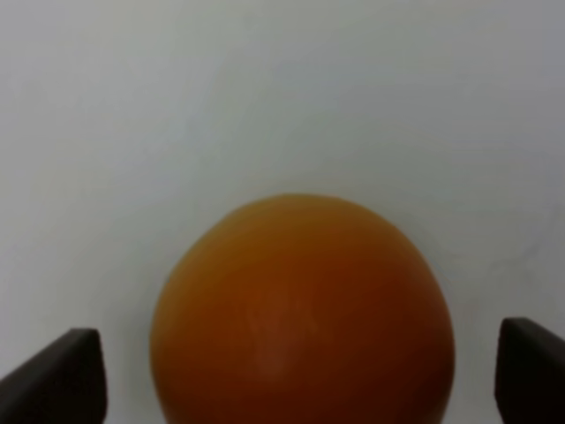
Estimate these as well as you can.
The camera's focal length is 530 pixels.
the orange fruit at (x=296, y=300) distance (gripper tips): 1 inch.
